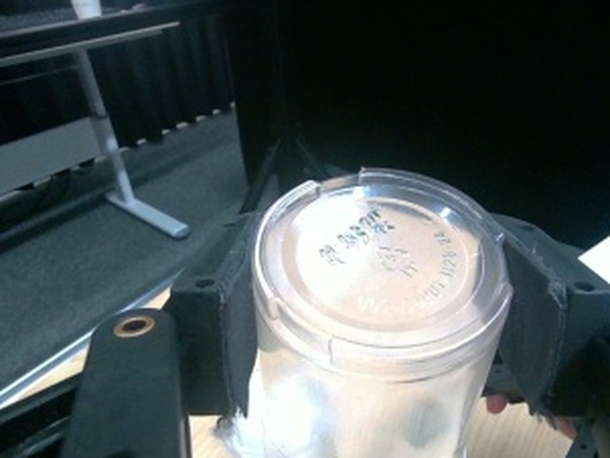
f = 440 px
Prompt: Which is the more distant of the surface at [420, 319] and the surface at [333, 144]?
A) the surface at [333, 144]
B) the surface at [420, 319]
Response: A

Prompt: Which is the more distant of the surface at [69, 258] and the surface at [481, 446]?
A) the surface at [481, 446]
B) the surface at [69, 258]
Response: B

Prompt: Which is the more distant of the surface at [452, 75] and the surface at [406, 382]?
A) the surface at [406, 382]
B) the surface at [452, 75]
Response: B

Prompt: Estimate depth: the surface at [331, 256].
A) 5.9 inches
B) 2.1 inches
C) 9.8 inches
D) 3.5 inches
Response: D

Prompt: How far is the surface at [406, 382] to the surface at [481, 446]?
A) 7.6 inches
B) 13.5 inches
C) 24.3 inches
D) 43.5 inches
Response: B

